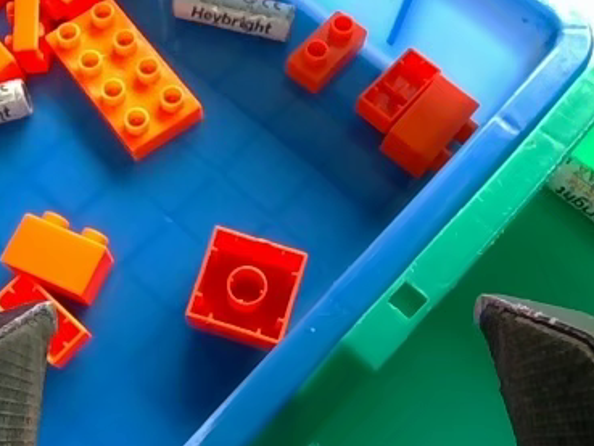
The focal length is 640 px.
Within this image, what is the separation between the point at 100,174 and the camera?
0.220 metres

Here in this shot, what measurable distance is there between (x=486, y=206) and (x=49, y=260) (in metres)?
0.129

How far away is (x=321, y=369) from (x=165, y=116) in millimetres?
116

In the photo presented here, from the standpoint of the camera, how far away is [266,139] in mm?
231

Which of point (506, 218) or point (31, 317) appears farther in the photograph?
point (506, 218)

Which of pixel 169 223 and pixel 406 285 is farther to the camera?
pixel 169 223

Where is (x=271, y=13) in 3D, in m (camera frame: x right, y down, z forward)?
(-0.010, -0.077, 0.241)

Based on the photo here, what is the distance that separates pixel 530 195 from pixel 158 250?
0.378 feet

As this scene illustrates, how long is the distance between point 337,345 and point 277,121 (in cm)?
11.0

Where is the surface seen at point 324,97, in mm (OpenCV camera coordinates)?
(9, -46, 239)

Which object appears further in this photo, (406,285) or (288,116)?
(288,116)

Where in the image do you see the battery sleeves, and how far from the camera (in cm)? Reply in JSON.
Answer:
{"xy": [234, 12], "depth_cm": 24.2}

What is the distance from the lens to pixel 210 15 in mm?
243

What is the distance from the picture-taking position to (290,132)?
233 mm

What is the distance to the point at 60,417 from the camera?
18.7 cm

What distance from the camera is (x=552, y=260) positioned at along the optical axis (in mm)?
230

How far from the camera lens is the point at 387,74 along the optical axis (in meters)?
0.231

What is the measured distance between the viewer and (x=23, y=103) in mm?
220
